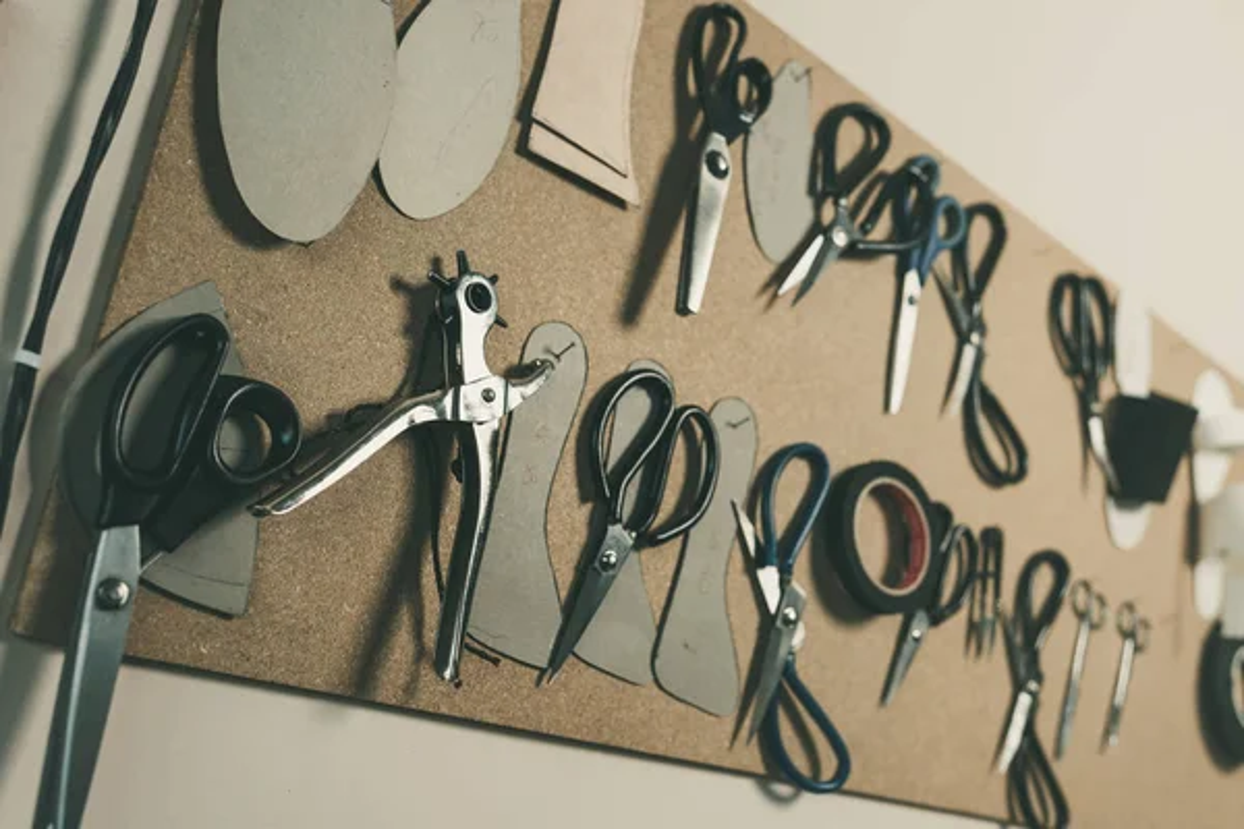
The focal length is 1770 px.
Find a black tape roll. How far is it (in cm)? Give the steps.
Position in the image: (913, 523)
Edge pixels: (873, 463), (894, 612)
Apparent size = √((894 − 873)² + (612 − 463)²) = 150 px
Physical size ≈ 9.8 cm
Depth = focal length × physical size / apparent size = 1770 × 9.8 / 150 = 115.6 cm
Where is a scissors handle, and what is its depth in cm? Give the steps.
Position in the image: (175, 434)
Edge pixels: (112, 525), (206, 313)
Apparent size = √((206 − 112)² + (525 − 313)²) = 232 px
Physical size ≈ 10.6 cm
Depth = focal length × physical size / apparent size = 1770 × 10.6 / 232 = 80.9 cm
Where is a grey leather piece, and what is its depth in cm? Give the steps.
Position in the image: (527, 502)
Edge pixels: (506, 655), (556, 324)
Apparent size = √((556 − 506)² + (655 − 324)²) = 335 px
Physical size ≈ 18.2 cm
Depth = focal length × physical size / apparent size = 1770 × 18.2 / 335 = 96.2 cm
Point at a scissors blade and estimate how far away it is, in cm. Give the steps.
Position in the image: (705, 220)
Edge pixels: (689, 311), (720, 133)
Apparent size = √((720 − 689)² + (311 − 133)²) = 181 px
Physical size ≈ 10.6 cm
Depth = focal length × physical size / apparent size = 1770 × 10.6 / 181 = 103.7 cm
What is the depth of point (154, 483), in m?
0.801
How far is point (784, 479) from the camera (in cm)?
110.8
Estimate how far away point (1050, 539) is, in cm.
131.9
